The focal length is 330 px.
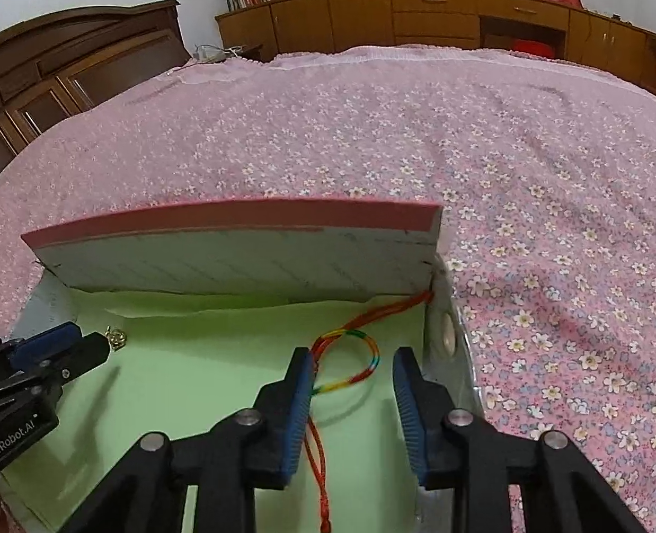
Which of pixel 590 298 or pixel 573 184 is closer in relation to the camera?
pixel 590 298

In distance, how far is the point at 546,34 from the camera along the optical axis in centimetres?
127.8

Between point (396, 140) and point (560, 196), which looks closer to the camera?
point (560, 196)

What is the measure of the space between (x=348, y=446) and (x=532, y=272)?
0.456ft

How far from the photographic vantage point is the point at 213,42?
5.448 feet

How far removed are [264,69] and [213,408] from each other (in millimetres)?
965

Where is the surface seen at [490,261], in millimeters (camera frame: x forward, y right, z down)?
(177, 96, -3)

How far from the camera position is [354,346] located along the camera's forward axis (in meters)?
0.153

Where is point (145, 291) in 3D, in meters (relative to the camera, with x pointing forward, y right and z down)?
(0.181, -0.115, 0.015)

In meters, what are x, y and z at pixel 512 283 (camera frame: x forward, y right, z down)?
(0.164, 0.104, 0.009)

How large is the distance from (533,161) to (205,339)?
0.907 feet

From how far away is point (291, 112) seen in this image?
0.357 meters

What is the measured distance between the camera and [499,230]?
189mm

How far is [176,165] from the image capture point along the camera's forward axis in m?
0.336

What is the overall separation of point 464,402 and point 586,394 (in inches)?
2.96

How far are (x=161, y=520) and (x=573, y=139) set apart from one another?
14.65 inches

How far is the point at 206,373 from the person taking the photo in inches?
6.39

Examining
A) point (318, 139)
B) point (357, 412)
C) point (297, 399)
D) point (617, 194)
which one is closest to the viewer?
point (297, 399)

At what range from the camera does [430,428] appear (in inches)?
2.92

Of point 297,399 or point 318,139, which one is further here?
point 318,139

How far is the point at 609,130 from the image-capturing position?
0.229 metres

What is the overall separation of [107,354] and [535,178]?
325 millimetres

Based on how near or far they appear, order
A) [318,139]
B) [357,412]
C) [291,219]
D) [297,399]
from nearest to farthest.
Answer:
1. [297,399]
2. [291,219]
3. [357,412]
4. [318,139]
